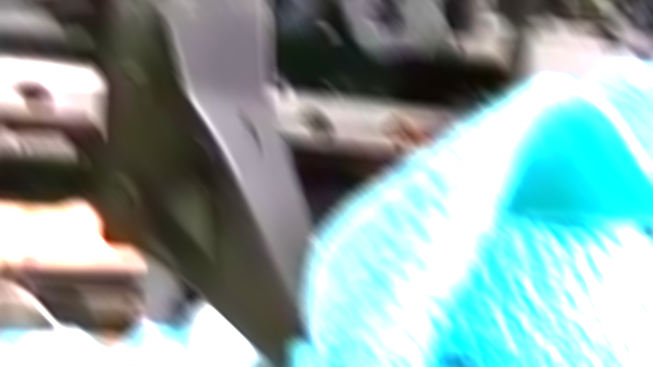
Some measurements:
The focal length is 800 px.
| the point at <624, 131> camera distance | 94mm |
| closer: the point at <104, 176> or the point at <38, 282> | the point at <104, 176> |
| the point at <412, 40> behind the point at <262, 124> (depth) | 46mm |
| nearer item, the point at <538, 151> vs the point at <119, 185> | the point at <538, 151> |
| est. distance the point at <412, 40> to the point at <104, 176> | 77mm |
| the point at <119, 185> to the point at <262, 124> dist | 42mm |
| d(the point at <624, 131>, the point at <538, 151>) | 10mm |
